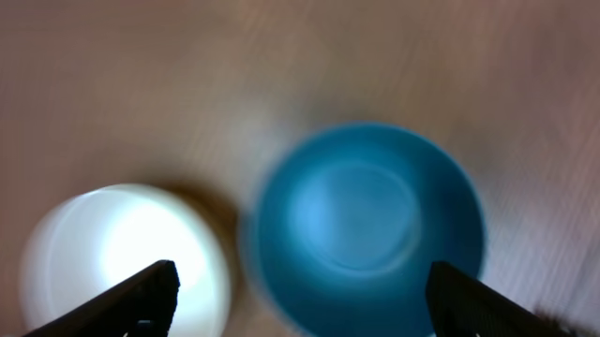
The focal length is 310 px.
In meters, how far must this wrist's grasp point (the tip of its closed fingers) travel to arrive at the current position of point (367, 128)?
0.171

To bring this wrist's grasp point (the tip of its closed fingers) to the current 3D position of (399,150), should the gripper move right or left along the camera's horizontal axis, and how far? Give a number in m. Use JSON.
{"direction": "right", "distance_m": 0.086}

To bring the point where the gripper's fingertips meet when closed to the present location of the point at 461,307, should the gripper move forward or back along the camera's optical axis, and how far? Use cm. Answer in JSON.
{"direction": "back", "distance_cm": 2.2}

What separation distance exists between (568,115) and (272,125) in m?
0.254

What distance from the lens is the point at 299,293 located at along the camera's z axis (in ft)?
0.833

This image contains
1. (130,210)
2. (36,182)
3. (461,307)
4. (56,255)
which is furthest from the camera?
(36,182)

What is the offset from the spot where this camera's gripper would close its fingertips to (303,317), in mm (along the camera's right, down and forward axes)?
(5, 83, 141)

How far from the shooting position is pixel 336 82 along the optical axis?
0.278m

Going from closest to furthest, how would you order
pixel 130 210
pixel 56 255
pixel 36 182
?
pixel 56 255
pixel 130 210
pixel 36 182

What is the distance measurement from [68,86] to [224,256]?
24.2 centimetres

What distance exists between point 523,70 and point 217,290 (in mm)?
341

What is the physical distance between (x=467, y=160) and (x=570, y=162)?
0.270ft

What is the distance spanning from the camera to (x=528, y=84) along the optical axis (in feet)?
0.840

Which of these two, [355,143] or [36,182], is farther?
[36,182]

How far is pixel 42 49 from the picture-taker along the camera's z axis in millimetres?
318

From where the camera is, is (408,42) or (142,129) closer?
(408,42)

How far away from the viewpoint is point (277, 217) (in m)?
0.269

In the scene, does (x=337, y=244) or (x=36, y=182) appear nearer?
(x=337, y=244)

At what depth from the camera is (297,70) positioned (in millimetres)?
282

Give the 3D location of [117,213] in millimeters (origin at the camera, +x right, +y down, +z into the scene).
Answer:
(-175, 45, 294)

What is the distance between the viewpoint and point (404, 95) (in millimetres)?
270

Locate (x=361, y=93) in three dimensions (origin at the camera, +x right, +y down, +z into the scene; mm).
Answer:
(58, -67, 275)

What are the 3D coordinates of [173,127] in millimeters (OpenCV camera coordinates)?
(-123, -39, 301)

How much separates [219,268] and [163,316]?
21.9cm

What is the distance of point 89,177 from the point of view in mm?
317

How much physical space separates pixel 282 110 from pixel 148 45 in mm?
152

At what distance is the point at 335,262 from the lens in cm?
28.4
